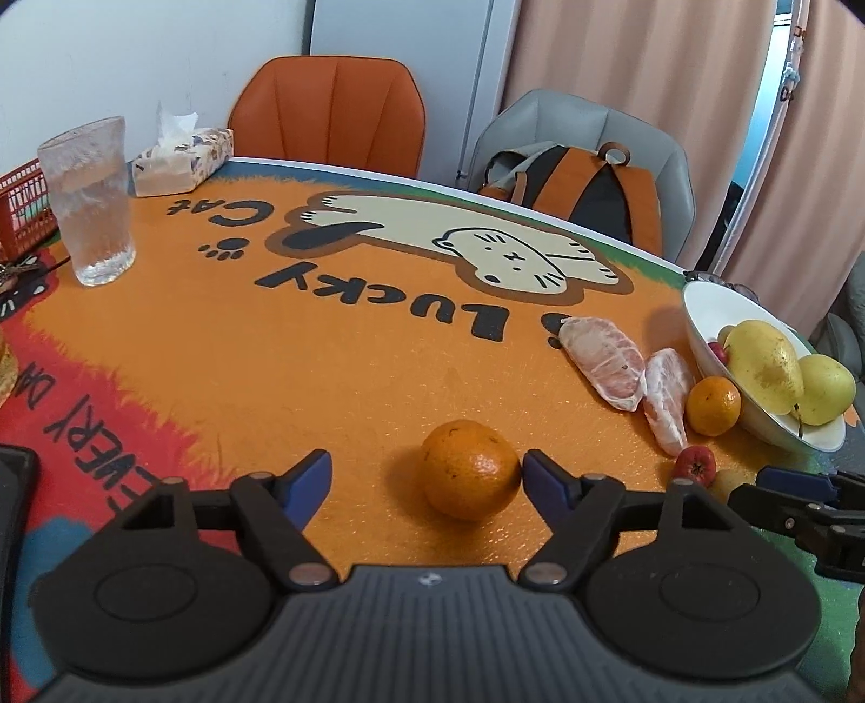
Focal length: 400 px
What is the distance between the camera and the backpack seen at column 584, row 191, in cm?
around 64.3 cm
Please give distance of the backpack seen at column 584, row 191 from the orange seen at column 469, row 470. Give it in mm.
around 662 mm
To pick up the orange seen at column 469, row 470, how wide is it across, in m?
around 0.042 m
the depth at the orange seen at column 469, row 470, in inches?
around 5.7 in
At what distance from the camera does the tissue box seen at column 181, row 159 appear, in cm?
around 35.1 cm
